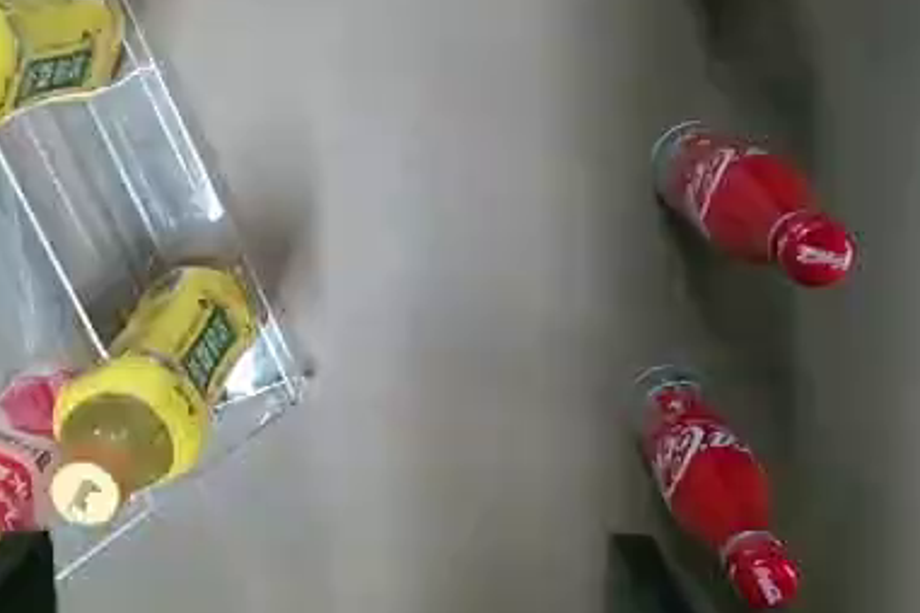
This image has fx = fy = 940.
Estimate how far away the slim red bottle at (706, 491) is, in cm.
48.0
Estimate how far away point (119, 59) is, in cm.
54.2
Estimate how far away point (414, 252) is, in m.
0.567
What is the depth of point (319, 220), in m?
0.566
